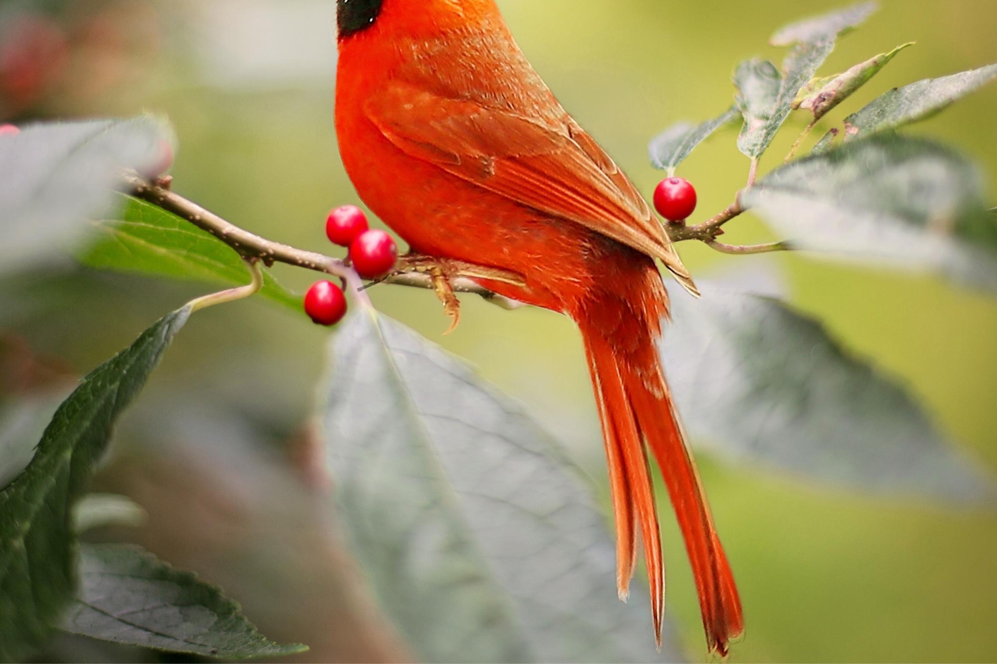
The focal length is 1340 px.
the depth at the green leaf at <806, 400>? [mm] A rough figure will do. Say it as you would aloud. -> Three hundred forty-eight millimetres
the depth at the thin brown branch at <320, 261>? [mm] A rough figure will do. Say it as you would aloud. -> Three hundred sixty-three millimetres
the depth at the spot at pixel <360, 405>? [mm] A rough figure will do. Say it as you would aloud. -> Three hundred thirty millimetres
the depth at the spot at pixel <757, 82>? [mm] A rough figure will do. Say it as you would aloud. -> Three hundred eighty-seven millimetres
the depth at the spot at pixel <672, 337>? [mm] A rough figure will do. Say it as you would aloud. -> Three hundred ninety-five millimetres
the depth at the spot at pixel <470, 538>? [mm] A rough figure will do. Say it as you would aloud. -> Three hundred five millimetres
